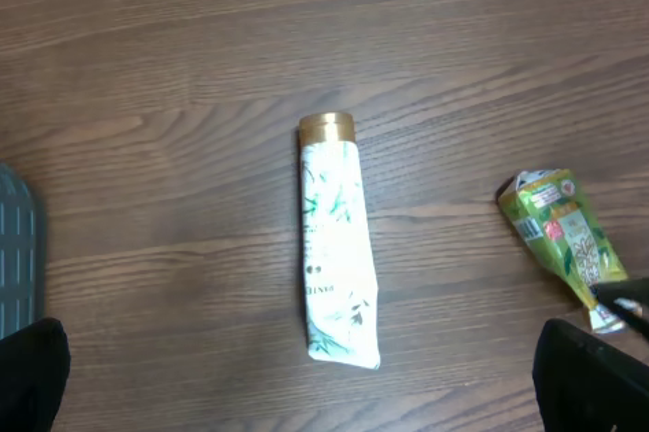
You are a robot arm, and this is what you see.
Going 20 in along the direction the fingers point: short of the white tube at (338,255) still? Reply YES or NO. NO
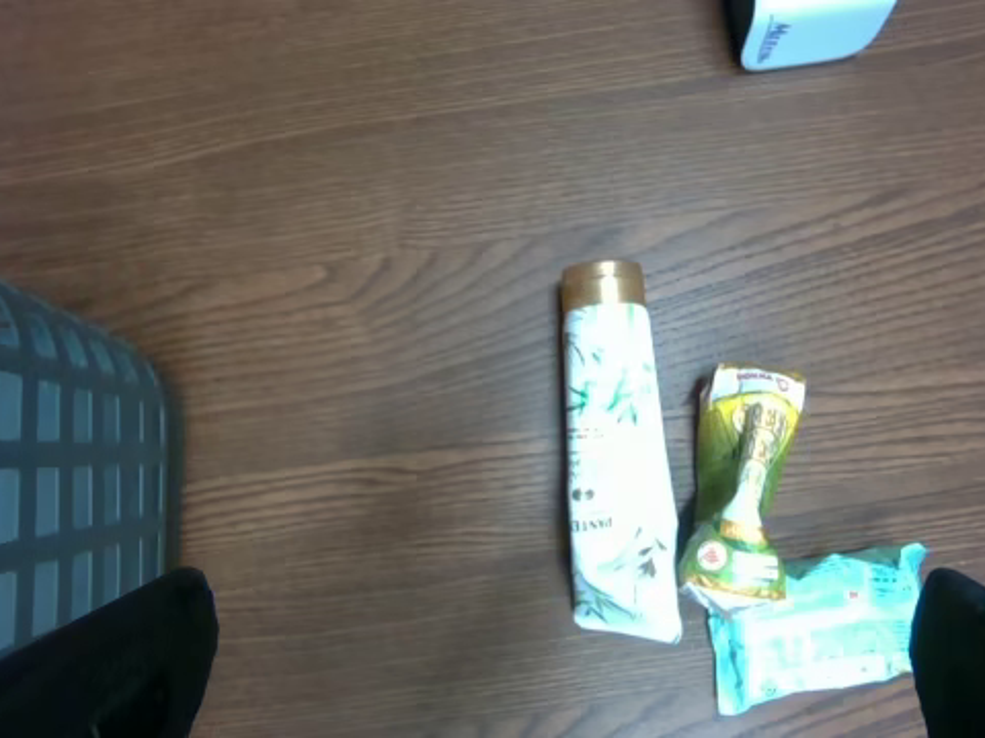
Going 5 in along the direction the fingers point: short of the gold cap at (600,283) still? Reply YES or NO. YES
